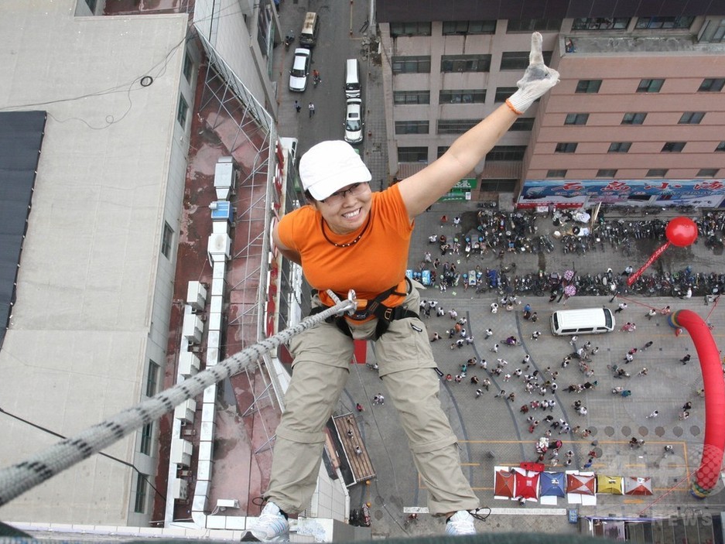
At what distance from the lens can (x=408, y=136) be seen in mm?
31847

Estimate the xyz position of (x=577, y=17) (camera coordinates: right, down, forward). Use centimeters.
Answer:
(911, -1078, 2279)

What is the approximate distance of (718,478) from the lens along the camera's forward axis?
27.2m

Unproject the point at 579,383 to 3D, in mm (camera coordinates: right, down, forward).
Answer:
(12988, 6662, 32135)

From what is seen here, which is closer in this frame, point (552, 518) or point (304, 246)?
point (304, 246)

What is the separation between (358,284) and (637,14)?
2042 centimetres

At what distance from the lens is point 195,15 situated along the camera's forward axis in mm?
25948

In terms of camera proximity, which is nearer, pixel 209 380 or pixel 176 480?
pixel 209 380

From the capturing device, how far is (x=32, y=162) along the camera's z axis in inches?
924

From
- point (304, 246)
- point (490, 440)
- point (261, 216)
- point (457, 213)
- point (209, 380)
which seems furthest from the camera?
point (457, 213)

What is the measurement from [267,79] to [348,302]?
3127 cm

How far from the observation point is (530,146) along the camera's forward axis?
103 ft

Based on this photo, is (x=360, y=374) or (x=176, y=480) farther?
(x=360, y=374)

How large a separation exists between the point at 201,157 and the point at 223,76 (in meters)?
4.57

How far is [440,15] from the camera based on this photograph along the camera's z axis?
2274 cm

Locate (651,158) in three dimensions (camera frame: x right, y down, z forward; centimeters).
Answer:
(1667, -655, 3098)

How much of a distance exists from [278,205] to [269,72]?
62.1ft

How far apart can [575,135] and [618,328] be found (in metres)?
12.5

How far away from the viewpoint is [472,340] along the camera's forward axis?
110ft

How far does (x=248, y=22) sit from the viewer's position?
33.7 metres

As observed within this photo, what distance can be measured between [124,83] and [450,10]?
1493 cm

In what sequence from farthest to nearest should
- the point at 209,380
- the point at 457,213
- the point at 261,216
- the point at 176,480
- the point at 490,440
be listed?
the point at 457,213, the point at 490,440, the point at 261,216, the point at 176,480, the point at 209,380

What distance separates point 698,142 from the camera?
96.5ft
